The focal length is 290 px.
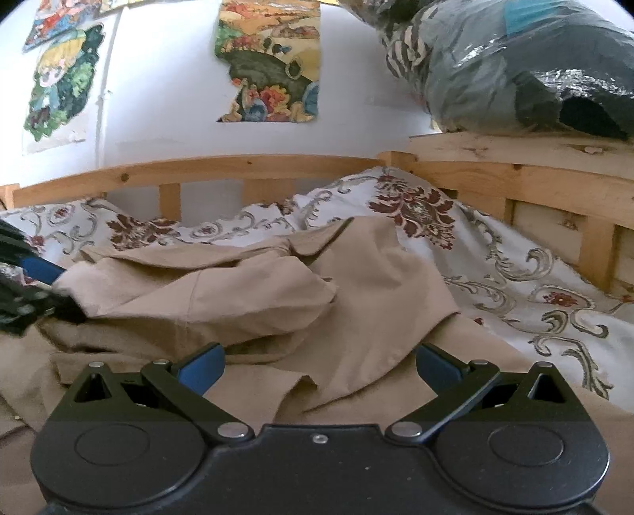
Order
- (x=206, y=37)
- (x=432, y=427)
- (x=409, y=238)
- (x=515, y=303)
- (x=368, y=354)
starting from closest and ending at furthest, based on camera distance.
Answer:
(x=432, y=427) → (x=368, y=354) → (x=515, y=303) → (x=409, y=238) → (x=206, y=37)

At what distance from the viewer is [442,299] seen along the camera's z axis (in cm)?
21.9

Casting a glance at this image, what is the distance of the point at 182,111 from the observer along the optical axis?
565mm

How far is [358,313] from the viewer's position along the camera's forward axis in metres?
0.281

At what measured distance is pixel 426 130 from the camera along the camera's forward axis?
28.19 inches

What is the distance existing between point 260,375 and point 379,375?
83mm

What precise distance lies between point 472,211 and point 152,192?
2.074 feet

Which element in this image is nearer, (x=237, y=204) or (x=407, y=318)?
(x=407, y=318)

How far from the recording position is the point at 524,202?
359 millimetres

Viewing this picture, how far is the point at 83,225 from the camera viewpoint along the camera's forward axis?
455 mm

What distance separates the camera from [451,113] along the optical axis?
0.433 m

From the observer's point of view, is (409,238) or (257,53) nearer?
(409,238)

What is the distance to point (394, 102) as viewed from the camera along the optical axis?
676mm

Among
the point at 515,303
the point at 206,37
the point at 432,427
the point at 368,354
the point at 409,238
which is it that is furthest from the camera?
the point at 206,37

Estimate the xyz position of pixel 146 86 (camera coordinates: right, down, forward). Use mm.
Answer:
(-419, -449, 517)

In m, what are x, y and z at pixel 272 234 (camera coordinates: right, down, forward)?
(-0.075, -0.059, 0.450)

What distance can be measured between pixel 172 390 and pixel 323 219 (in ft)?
1.301

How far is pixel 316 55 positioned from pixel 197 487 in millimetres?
804

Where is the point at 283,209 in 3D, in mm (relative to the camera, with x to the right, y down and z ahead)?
(-69, -116, 539)

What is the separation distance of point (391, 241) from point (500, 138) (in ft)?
0.936

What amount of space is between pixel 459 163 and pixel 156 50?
745 millimetres

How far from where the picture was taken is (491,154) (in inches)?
16.52

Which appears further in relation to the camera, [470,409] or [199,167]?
[199,167]
